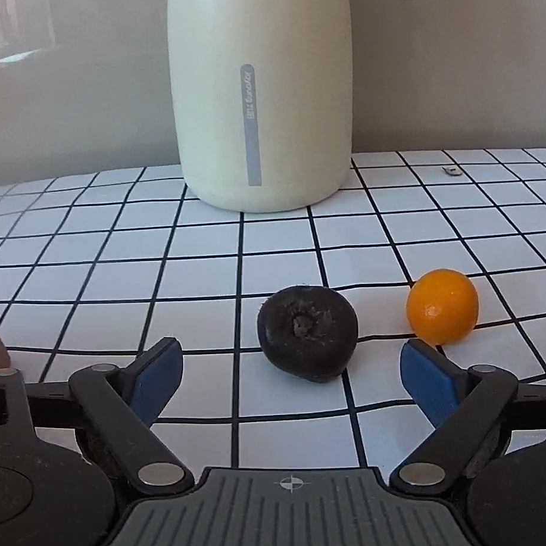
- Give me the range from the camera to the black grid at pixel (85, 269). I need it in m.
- 0.260 meters
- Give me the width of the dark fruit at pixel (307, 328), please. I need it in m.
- 0.043 meters
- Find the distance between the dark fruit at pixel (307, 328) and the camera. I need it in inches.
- 7.1 inches
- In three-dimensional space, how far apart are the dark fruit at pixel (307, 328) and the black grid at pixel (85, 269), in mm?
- 158 millimeters
